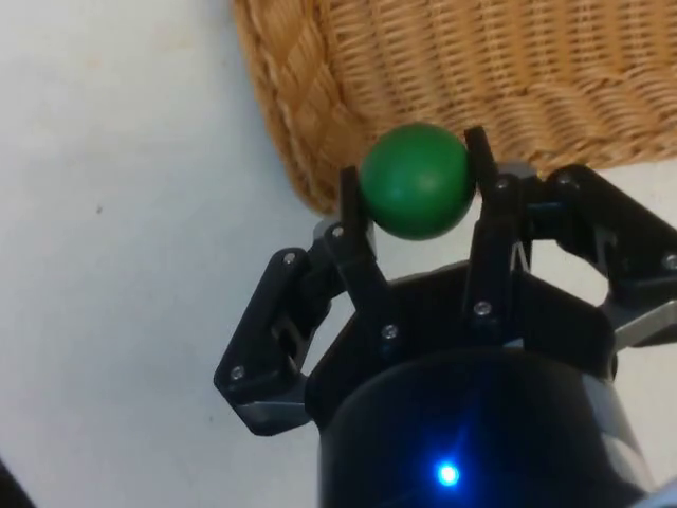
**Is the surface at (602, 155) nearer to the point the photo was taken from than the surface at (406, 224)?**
no

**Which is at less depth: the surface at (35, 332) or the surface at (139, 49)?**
the surface at (139, 49)

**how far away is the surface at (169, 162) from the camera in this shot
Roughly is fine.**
about 39 cm

